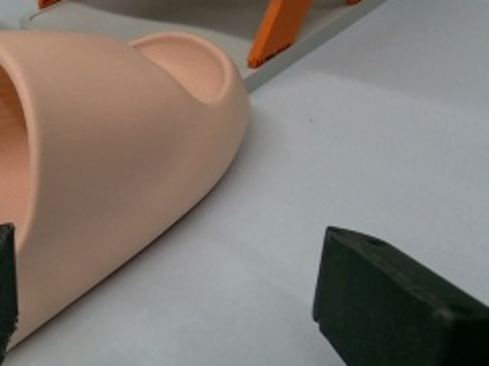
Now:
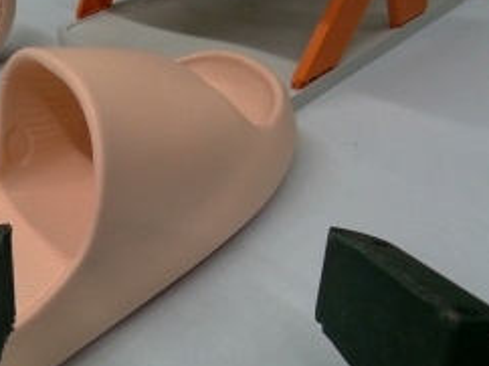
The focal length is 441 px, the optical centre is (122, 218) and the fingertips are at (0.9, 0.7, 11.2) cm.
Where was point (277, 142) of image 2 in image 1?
[228, 120]
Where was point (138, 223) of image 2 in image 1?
[80, 204]
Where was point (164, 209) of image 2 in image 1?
[108, 190]
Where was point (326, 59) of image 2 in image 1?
[281, 37]
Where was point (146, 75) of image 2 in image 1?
[87, 56]
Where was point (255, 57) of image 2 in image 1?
[208, 37]
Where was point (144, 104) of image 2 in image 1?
[83, 84]
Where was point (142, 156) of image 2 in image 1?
[81, 137]
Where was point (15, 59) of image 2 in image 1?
out of view
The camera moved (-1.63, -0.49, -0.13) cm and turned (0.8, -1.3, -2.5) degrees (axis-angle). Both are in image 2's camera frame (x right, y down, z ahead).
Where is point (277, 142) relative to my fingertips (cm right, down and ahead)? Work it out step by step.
Match in image 1: (228, 120)
Lens distortion: small
With the camera's turn undone = (228, 120) rotated by (-0.8, 1.3, 2.5) degrees = (242, 131)
Parallax in x = 242 - 277 = -35 px
Pixels from centre = 242 - 122 = 120 px
Depth = (focal length * move right - pixels from centre * move ahead) / parallax = (441 * (-1.63) - 120 * (-0.13)) / (-35) = (-718.83 - (-15.6)) / (-35) = -703.23 / (-35) = 20.1 cm
Right of the camera = (x - centre x) * depth / focal length = (277 - 122) * 20.1 / 441 = 7.1 cm
Down from the camera = (y - centre y) * depth / focal length = (142 - 218) * 20.1 / 441 = -3.5 cm
From the fingertips = (right, down, depth) - fingertips = (7.1, -3.5, 20.1) - (0.9, 0.7, 11.2) = (6.2, -4.2, 8.9) cm
Between the fingers? no
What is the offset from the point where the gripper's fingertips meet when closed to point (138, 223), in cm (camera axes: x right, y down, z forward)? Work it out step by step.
Match in image 1: (80, 204)
Lens distortion: small
With the camera's turn undone = (80, 204) rotated by (-0.8, 1.3, 2.5) degrees = (91, 209)
Parallax in x = 91 - 138 = -47 px
Pixels from centre = 91 - 122 = -31 px
Depth = (focal length * move right - pixels from centre * move ahead) / parallax = (441 * (-1.63) - (-31) * (-0.13)) / (-47) = (-718.83 - 4.03) / (-47) = -722.86 / (-47) = 15.4 cm
Right of the camera = (x - centre x) * depth / focal length = (138 - 122) * 15.4 / 441 = 0.6 cm
Down from the camera = (y - centre y) * depth / focal length = (223 - 218) * 15.4 / 441 = 0.2 cm
From the fingertips = (right, down, depth) - fingertips = (0.6, 0.2, 15.4) - (0.9, 0.7, 11.2) = (-0.3, -0.5, 4.2) cm
Between the fingers? no
